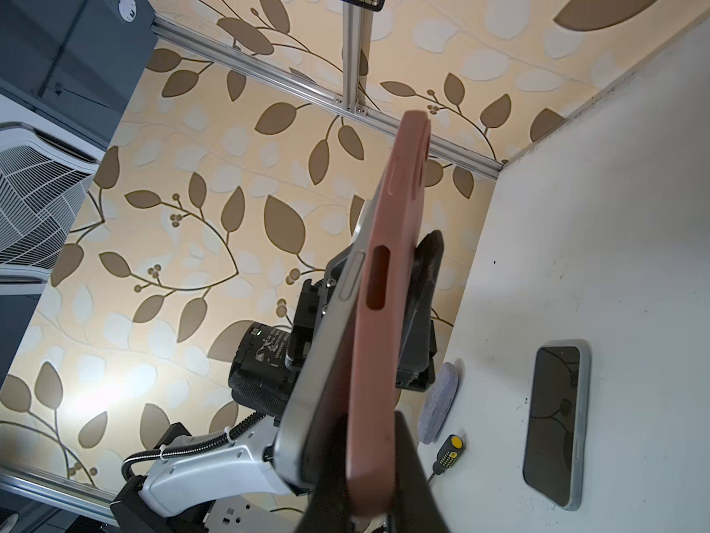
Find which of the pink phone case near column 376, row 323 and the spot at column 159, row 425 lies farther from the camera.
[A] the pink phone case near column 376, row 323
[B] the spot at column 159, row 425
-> [B] the spot at column 159, row 425
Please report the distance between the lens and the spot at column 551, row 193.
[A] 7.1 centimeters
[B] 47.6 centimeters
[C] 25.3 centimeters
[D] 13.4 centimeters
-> [B] 47.6 centimeters
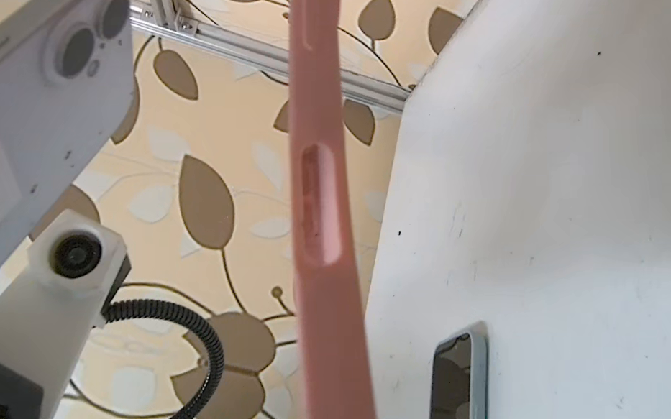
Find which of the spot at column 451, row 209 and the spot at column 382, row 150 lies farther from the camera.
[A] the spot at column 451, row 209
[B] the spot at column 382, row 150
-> [B] the spot at column 382, row 150
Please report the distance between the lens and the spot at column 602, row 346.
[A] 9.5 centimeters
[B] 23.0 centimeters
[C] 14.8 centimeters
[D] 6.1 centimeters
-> [B] 23.0 centimeters
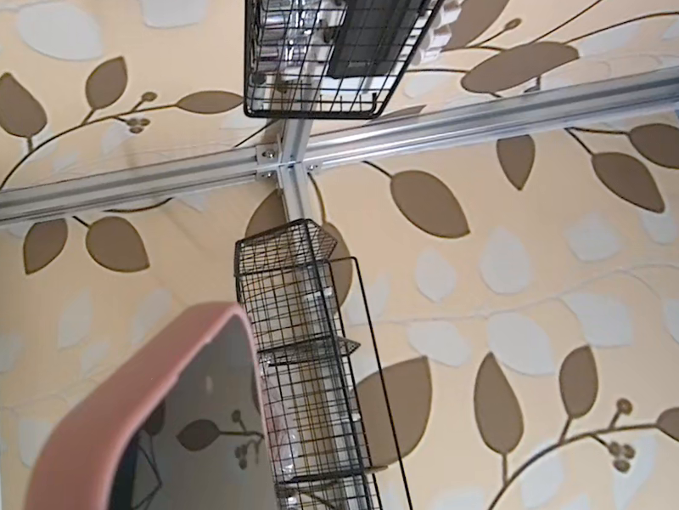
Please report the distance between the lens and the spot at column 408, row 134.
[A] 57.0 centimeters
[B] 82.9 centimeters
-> [B] 82.9 centimeters
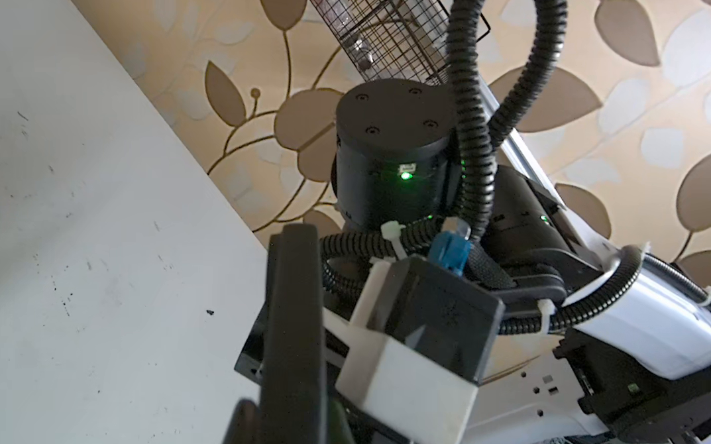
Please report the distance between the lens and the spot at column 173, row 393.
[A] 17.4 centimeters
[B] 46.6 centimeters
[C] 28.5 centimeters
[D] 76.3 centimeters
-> [B] 46.6 centimeters
